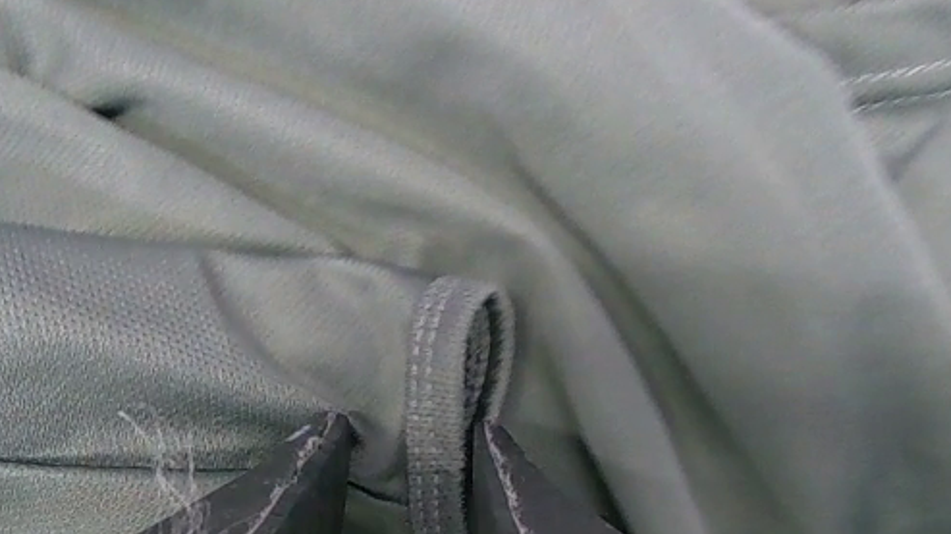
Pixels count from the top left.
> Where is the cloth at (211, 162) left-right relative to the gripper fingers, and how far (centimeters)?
left by 4.2
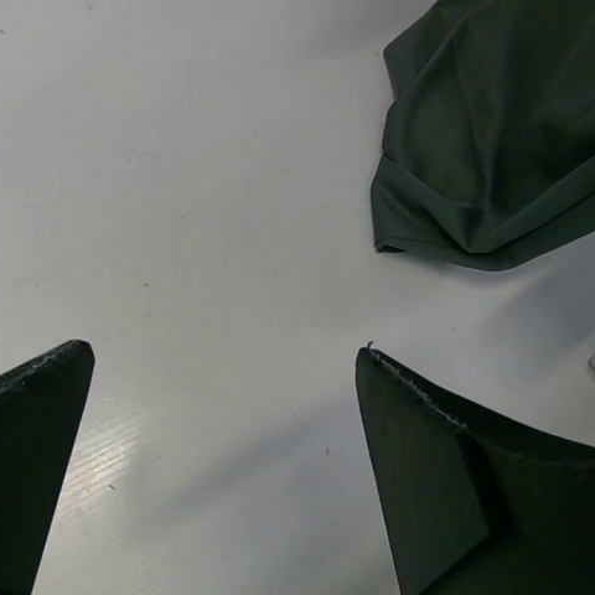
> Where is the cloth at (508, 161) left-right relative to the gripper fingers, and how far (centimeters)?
right by 20.1
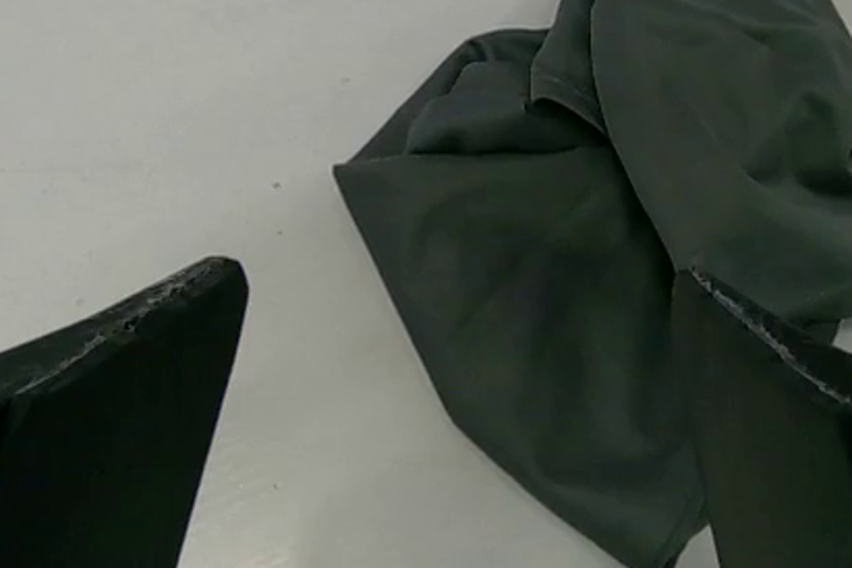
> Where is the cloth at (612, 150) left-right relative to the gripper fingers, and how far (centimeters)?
right by 5.7
